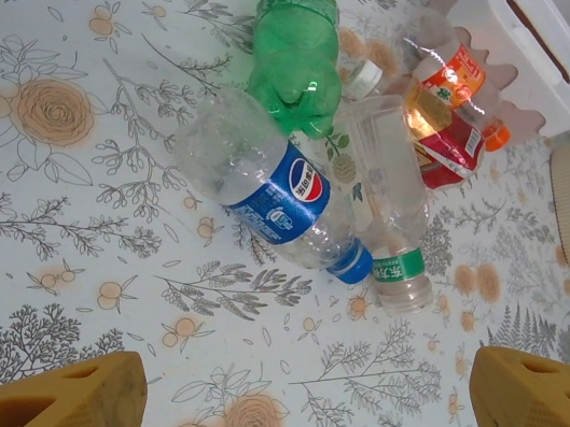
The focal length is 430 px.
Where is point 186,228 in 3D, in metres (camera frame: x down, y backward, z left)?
(0.009, -0.267, 0.061)

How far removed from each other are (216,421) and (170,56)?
234 mm

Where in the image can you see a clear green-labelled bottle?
(390,202)

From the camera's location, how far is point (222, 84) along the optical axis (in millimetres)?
304

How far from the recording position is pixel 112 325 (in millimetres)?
233

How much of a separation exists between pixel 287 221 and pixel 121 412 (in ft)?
0.564

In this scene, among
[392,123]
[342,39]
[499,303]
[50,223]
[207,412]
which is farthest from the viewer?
[499,303]

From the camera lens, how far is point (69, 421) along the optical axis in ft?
0.220

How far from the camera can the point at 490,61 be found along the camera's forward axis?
401 mm

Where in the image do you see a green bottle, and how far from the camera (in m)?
(296,58), 0.264 m

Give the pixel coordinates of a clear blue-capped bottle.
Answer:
(273, 191)

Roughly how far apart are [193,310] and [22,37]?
0.598 feet

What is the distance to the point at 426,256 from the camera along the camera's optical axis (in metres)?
0.384

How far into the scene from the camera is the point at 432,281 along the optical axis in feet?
1.255

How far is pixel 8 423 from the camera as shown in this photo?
7.4 centimetres

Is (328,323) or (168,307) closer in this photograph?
(168,307)

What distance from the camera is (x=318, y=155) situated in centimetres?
32.5

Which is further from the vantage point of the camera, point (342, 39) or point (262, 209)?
point (342, 39)

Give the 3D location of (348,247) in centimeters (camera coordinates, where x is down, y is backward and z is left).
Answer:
(2.3, -28.6, -4.3)

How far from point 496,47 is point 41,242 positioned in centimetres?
40.4

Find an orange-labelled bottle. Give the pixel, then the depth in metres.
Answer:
(459, 72), 0.378 metres
